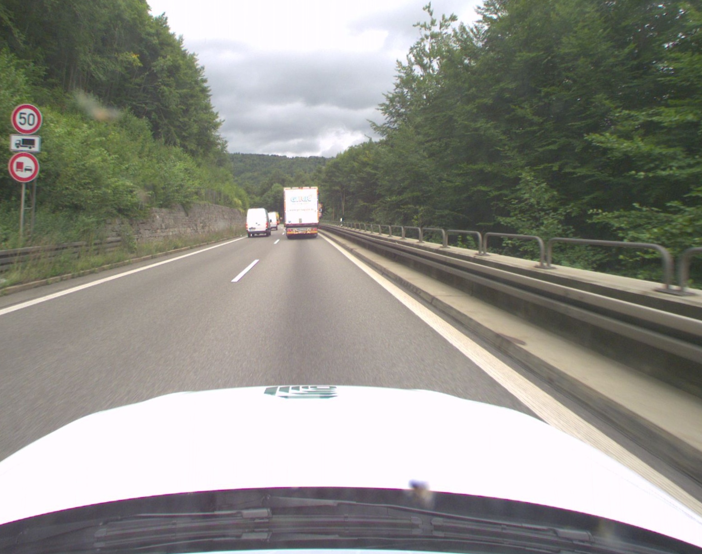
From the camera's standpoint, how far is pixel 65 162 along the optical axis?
483 inches

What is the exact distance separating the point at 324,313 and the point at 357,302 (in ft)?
3.72

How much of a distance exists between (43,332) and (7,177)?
7999 millimetres

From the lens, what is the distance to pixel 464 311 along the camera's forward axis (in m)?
6.78

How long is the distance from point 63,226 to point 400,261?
10.5m

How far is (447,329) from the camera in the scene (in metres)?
6.35

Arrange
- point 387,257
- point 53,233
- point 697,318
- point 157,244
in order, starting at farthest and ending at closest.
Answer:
1. point 157,244
2. point 387,257
3. point 53,233
4. point 697,318

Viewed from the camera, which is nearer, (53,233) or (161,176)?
(53,233)

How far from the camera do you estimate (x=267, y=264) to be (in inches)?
588

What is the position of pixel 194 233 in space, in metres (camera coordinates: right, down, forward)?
(-10.85, -2.93, 29.16)

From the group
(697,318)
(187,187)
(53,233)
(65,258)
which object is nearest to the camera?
(697,318)

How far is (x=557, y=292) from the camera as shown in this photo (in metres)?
5.29

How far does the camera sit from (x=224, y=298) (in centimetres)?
849

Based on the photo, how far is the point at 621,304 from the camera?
432cm

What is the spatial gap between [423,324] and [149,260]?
13.7 metres

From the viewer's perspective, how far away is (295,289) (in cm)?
951

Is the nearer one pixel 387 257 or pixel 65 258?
pixel 65 258

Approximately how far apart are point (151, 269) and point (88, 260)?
1838 millimetres

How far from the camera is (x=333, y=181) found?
214 feet

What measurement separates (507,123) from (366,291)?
53.9ft

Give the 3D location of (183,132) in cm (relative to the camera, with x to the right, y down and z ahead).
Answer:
(-1795, -1519, 4383)

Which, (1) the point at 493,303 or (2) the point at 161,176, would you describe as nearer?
(1) the point at 493,303

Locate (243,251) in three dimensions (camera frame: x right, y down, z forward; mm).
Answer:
(-5241, -1184, 20793)
